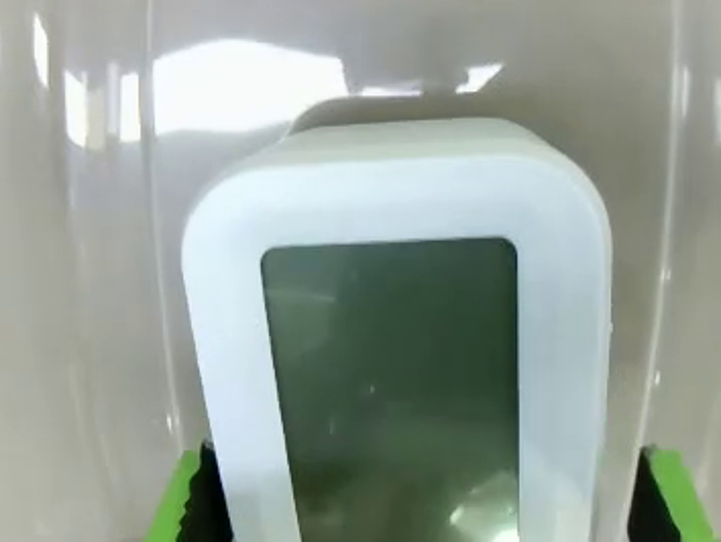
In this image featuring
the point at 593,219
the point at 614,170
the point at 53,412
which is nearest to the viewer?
the point at 593,219

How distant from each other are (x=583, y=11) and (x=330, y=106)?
0.058m

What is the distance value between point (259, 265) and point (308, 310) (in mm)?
10

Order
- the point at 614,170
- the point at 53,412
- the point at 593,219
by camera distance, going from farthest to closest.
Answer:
1. the point at 53,412
2. the point at 614,170
3. the point at 593,219

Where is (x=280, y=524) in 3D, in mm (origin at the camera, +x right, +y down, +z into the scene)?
(-15, 46, 128)

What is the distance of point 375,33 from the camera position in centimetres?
15.0

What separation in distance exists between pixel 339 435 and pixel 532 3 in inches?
3.73

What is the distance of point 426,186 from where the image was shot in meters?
0.109

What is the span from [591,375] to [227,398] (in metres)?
0.061

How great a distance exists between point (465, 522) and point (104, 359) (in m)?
0.103

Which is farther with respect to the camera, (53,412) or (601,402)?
(53,412)

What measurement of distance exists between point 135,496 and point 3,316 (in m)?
0.061

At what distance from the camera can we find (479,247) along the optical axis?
0.112 meters

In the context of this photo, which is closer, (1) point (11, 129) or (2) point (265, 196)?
(2) point (265, 196)

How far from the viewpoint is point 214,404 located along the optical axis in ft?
0.403

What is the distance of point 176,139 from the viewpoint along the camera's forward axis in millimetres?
162

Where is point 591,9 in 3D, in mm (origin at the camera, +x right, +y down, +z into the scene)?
(48, -55, 143)

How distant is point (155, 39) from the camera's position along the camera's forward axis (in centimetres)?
15.7

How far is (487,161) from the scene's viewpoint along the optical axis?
0.108 m

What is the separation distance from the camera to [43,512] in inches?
7.94

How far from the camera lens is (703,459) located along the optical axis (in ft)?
0.570

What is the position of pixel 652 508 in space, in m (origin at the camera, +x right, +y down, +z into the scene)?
(0.051, 0.042, 0.118)

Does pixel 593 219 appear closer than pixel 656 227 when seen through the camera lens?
Yes
